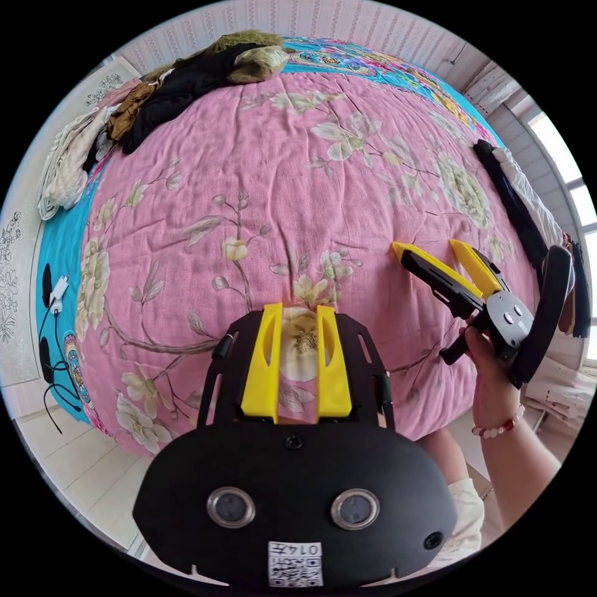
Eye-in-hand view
Give the depth of the point at (243, 162) relative to the camera. I need it in cm. Answer in JSON.
=> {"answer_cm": 21.9}
Find the distance between the point at (243, 162) and the point at (441, 364). I need it in cm. Answer in JSON.
=> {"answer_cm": 48.0}
Depth to the point at (417, 290), please. I need it in cm. Answer in JSON.
=> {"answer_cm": 23.7}
Please report how much more distance separates the camera from the point at (441, 364) than from the point at (182, 428). I need it in cm. Answer in JSON.
=> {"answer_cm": 3.6}
Find the distance between the point at (304, 324) and the camera. I need it in cm. Answer in JSON.
=> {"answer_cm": 21.7}
How far away does the point at (227, 314) sit from the point where this was shot (cm)? Answer in JSON.
=> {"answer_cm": 21.0}
